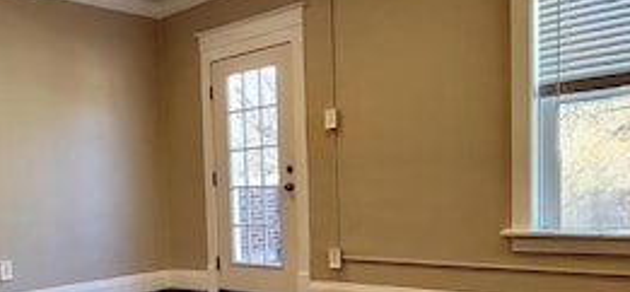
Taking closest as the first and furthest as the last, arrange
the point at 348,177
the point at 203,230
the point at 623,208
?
the point at 623,208
the point at 348,177
the point at 203,230

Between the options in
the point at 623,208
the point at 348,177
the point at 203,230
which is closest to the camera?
the point at 623,208

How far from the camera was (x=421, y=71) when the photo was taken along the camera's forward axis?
12.2 feet

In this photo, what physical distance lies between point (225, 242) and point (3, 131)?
1.75 m

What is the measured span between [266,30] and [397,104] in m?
1.16

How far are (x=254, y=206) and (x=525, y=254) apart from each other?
1915 mm

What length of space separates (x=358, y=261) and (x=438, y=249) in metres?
0.54

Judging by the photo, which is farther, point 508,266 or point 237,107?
point 237,107

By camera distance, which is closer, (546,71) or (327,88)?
(546,71)

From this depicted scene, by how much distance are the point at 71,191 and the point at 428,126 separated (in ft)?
8.18

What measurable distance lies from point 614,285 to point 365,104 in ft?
5.36

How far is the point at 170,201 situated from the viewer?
507 cm

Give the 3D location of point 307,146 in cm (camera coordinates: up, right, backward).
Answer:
(-1, -7, -423)

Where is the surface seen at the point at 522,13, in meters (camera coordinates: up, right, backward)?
(0.64, 0.99, -3.38)

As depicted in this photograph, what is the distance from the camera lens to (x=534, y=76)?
336cm

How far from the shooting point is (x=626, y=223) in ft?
10.3

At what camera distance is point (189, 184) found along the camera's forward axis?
16.2 ft

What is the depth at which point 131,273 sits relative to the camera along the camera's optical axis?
4709 millimetres

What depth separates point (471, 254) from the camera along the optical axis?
3.52 m

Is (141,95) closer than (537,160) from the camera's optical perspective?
No

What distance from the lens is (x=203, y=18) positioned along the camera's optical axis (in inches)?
190

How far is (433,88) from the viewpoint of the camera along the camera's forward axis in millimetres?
3677

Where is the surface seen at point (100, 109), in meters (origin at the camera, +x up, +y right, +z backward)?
(0.27, -1.62, -4.64)
